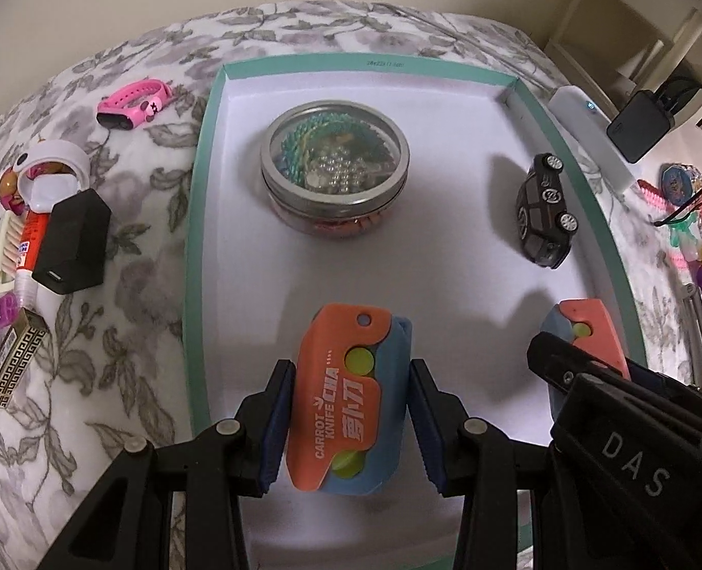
<question>how far apart point (344, 498) and point (376, 38)
Measure in inches.</question>
<answer>13.8 in</answer>
<question>For this photo, is point (286, 163) or point (533, 267) closer to the camera?</question>
<answer>point (286, 163)</answer>
<question>What's the distance from my viewpoint to point (236, 258)? Measure in inches.</question>
<answer>5.7 in</answer>
